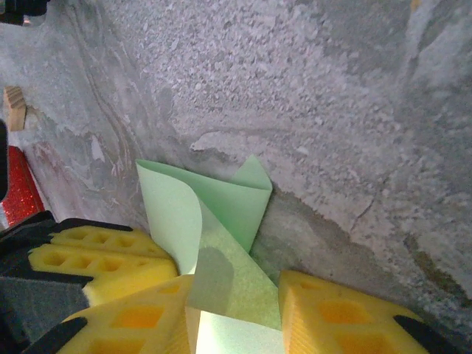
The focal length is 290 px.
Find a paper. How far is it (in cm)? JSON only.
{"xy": [182, 210], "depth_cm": 12.0}
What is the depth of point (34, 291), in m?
0.112
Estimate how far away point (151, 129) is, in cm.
13.6
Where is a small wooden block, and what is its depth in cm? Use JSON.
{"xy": [13, 99], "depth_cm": 32.2}
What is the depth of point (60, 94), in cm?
22.7
